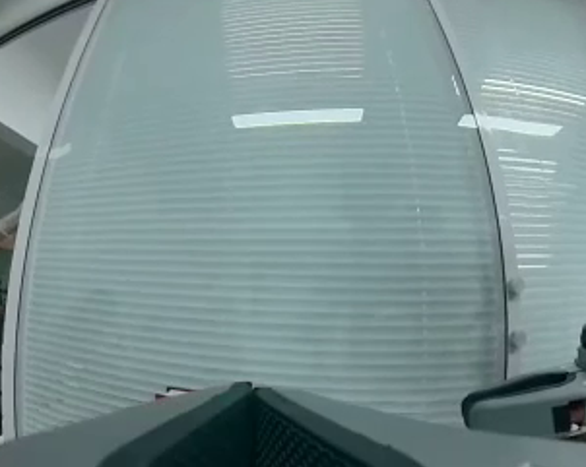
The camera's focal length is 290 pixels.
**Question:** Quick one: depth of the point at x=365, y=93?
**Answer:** 0.657 meters

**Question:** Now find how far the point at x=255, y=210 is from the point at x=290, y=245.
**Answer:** 0.103 meters

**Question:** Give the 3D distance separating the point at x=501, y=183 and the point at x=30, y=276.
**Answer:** 1.155 meters

